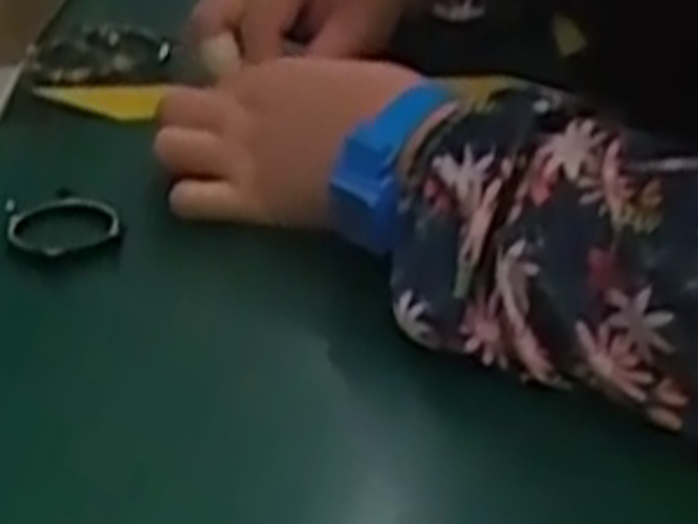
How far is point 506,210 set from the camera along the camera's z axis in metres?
0.514

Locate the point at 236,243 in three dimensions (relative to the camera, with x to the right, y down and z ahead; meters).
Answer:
(-0.046, -0.008, 0.617)

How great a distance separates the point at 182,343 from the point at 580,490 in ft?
0.527

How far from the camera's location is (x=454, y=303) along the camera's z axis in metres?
0.524

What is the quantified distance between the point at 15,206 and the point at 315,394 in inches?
6.07

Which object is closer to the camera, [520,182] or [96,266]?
[520,182]

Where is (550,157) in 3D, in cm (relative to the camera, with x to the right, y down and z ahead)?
(6.9, -3.6, 52.5)

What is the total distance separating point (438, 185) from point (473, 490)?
0.120 metres

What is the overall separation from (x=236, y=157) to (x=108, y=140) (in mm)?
84

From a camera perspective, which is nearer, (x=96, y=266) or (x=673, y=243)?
(x=673, y=243)

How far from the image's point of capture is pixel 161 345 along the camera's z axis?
1.963 feet

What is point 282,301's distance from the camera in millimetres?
584

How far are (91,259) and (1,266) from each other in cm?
4.0

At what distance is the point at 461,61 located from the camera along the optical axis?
77.1 centimetres

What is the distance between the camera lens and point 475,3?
2.522ft

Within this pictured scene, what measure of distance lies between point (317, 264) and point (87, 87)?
0.711 feet

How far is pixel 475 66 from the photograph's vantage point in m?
0.760

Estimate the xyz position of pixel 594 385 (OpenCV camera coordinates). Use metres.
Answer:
(0.080, 0.040, 0.503)

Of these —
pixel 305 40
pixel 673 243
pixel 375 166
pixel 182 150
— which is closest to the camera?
pixel 673 243

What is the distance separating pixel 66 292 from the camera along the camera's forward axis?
1.986 feet

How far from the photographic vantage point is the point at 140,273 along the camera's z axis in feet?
1.965

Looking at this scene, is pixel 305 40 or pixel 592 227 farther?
pixel 305 40

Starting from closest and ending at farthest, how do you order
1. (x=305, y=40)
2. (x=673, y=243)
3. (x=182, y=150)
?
1. (x=673, y=243)
2. (x=182, y=150)
3. (x=305, y=40)
